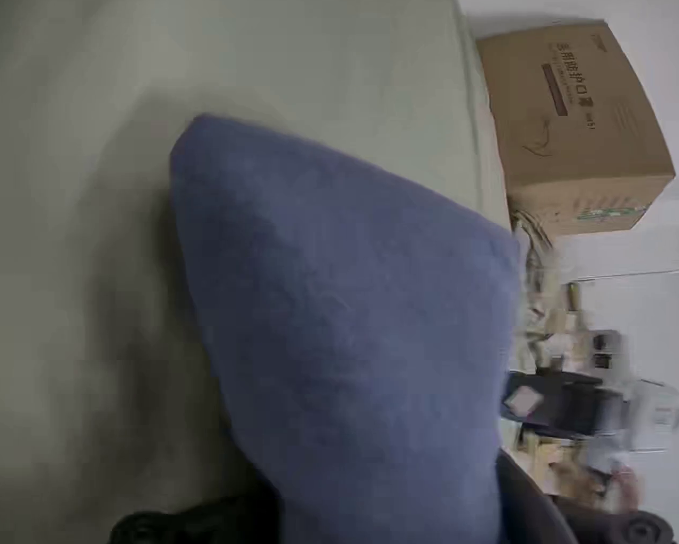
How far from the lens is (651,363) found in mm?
1741

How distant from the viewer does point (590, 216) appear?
758 millimetres

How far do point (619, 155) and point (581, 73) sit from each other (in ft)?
0.992

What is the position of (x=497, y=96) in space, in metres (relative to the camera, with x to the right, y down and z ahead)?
(0.440, -0.533, 0.722)

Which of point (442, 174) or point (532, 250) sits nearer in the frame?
point (442, 174)

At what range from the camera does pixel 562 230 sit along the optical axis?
914 millimetres

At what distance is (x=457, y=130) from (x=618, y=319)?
316.2cm

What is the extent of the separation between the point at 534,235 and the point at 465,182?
1.740 feet

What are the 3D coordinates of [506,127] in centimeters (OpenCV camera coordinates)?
(44.3, -41.3, 69.7)

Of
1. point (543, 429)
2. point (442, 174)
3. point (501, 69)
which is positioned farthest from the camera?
point (501, 69)

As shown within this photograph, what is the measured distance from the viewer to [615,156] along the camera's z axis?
0.513 meters

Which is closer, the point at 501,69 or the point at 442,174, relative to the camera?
the point at 442,174

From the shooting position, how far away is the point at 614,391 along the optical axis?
0.143 meters

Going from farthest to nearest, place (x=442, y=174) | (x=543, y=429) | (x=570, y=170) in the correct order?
(x=570, y=170)
(x=442, y=174)
(x=543, y=429)

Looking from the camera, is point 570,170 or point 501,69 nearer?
point 570,170

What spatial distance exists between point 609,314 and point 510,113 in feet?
8.845

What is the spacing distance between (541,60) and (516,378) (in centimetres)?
100.3

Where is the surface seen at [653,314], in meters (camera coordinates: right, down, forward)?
(3.002, 0.363, 1.823)

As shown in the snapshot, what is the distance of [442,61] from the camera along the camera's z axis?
0.276 meters

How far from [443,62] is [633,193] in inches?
28.63

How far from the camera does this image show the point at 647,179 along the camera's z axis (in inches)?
18.25

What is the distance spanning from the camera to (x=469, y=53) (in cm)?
46.8

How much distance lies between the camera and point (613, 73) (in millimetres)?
507
